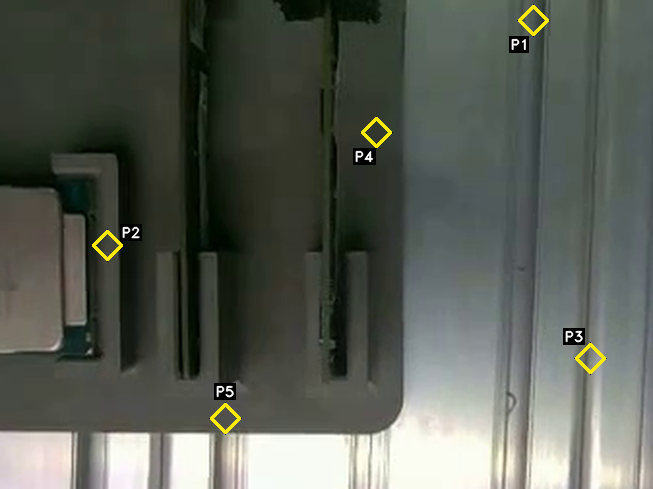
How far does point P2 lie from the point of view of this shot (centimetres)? approx. 20.2 centimeters
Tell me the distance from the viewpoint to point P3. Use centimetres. approx. 20.9 centimeters
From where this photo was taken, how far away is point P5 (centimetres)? approx. 21.0 centimeters
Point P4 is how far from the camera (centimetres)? approx. 20.8 centimeters
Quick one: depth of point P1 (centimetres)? approx. 21.1 centimeters
